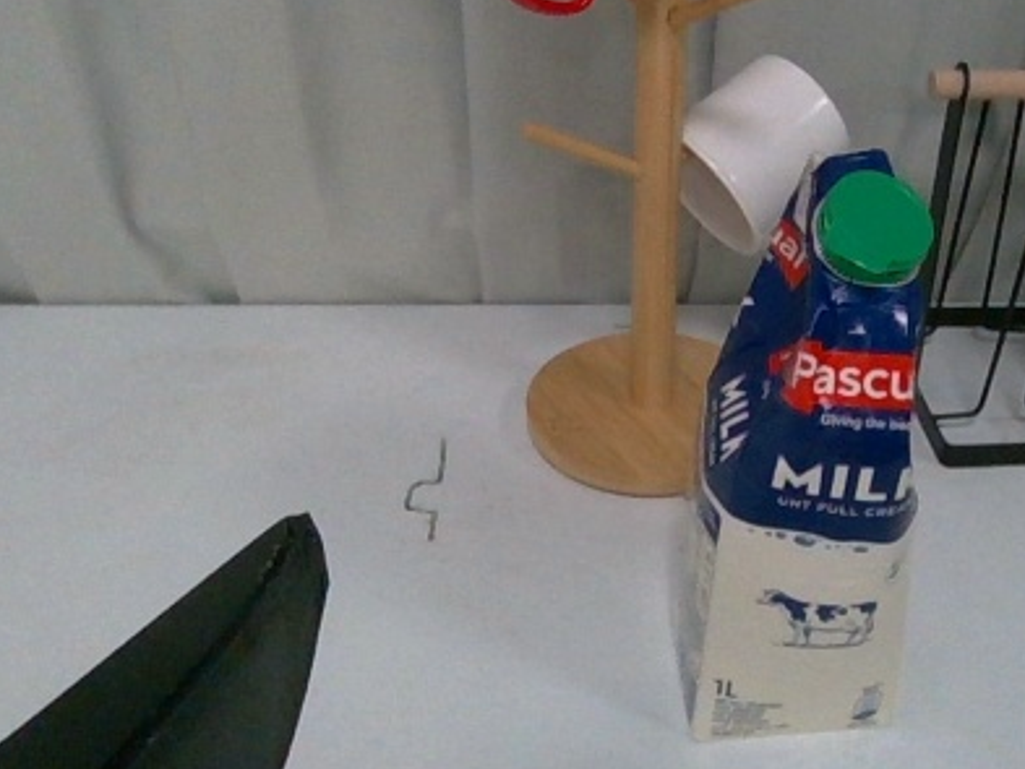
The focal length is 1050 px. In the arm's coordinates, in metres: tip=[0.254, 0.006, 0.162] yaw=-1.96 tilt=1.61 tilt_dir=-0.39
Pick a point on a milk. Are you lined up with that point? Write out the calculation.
Milk: at (807, 478)
Going straight down, the gripper lands: below the picture
Offset right in the picture ≈ 0.042 m
Offset up in the picture ≈ 0.149 m
Picture right, in the arm's axes = (cos(yaw), sin(yaw)) = (cos(-1.96), sin(-1.96)) = (-0.379, -0.925)
Picture up, in the arm's axes = (-sin(yaw), cos(yaw)) = (0.925, -0.379)
Move = offset right * picture right + offset up * picture up = 0.042 * (-0.379, -0.925) + 0.149 * (0.925, -0.379) = (0.122, -0.095) m
New position = tip + move = (0.254, 0.006) + (0.122, -0.095) = (0.376, -0.089) m
Distance to move = sqrt(0.122^2 + (-0.095)^2) = 0.155 m
Lined up (within 0.02 m)? 0.155 >= 0.02, so no
